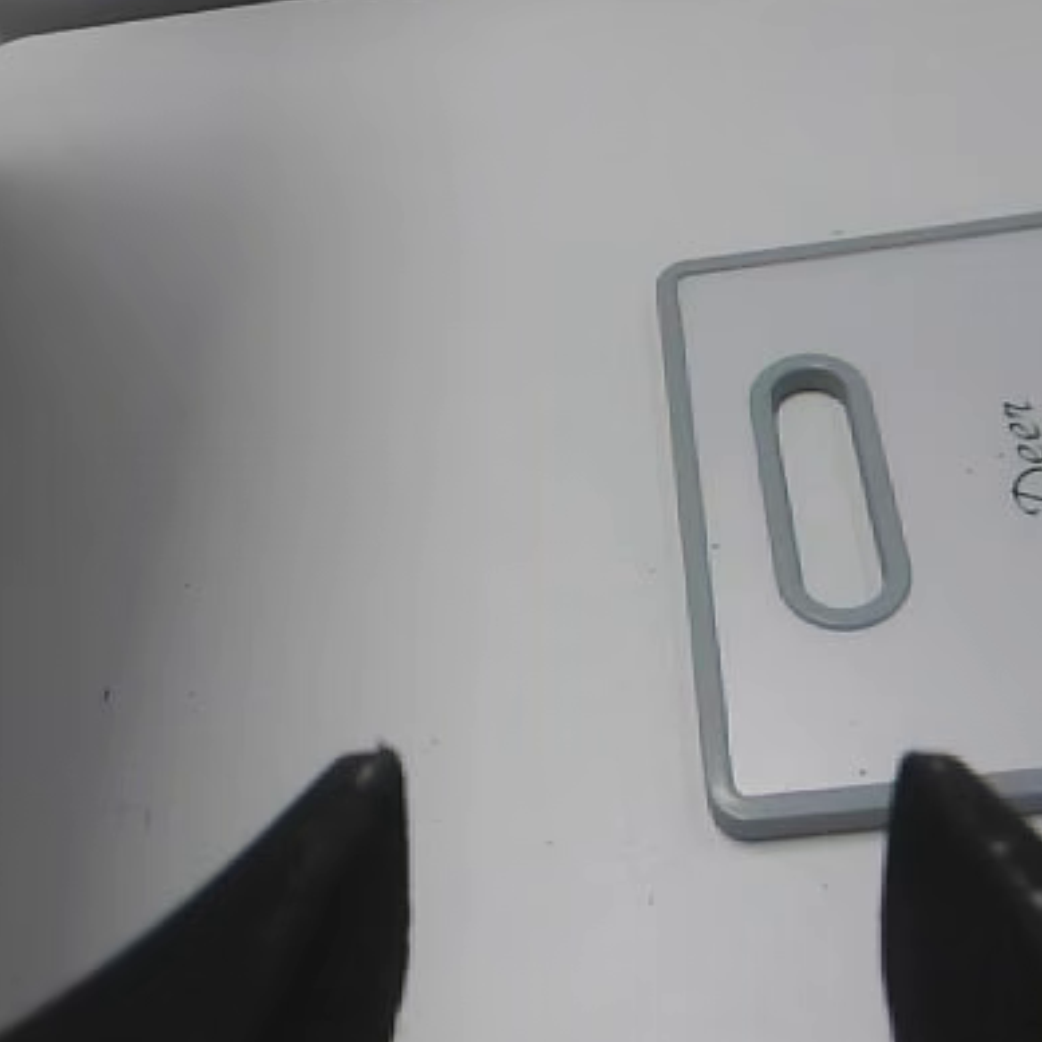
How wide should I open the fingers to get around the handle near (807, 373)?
Approximately 0.039 meters.
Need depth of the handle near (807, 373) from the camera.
Approximately 0.442 meters.
